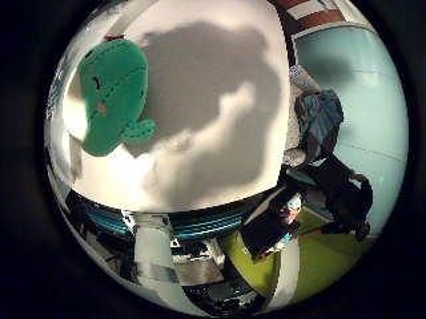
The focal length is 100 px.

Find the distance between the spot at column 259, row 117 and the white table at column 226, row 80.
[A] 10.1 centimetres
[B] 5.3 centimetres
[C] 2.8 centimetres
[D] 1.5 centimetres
A
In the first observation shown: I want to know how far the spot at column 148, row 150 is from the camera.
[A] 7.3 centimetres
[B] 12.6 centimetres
B
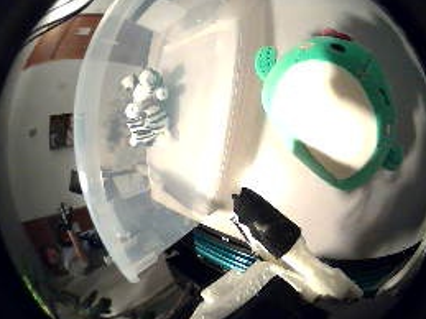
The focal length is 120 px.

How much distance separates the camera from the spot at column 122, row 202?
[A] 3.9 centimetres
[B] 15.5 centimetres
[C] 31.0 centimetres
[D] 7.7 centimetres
D
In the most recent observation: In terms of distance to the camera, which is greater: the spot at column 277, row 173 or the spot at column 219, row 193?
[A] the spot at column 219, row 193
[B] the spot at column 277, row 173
A
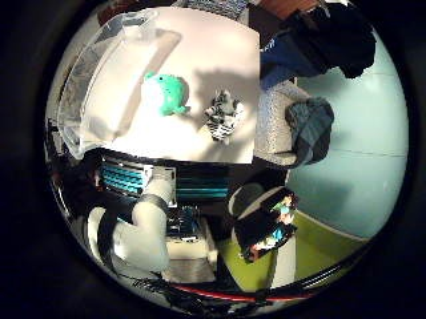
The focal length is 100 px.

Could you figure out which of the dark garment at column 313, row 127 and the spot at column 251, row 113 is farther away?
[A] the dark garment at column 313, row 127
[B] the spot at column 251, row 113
A
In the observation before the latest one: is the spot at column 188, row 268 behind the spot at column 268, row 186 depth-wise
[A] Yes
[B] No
A
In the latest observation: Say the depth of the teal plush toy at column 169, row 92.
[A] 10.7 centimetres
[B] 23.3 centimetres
B
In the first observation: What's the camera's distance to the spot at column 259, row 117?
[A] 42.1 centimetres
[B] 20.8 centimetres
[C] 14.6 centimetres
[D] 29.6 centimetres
B
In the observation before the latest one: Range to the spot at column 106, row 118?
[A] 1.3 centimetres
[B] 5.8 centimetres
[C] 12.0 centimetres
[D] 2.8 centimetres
B
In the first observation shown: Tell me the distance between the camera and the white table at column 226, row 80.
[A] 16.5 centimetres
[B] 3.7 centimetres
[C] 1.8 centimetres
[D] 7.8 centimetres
A
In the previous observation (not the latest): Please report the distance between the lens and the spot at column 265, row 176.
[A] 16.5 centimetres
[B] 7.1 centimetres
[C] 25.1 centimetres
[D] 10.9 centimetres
A
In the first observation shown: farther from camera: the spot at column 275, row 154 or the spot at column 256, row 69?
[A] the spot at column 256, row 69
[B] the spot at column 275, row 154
B
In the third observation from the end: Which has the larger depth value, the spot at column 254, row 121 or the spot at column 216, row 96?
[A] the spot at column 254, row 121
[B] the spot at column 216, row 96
A
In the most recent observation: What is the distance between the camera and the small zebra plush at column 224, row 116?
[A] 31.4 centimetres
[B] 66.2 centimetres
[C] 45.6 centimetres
A
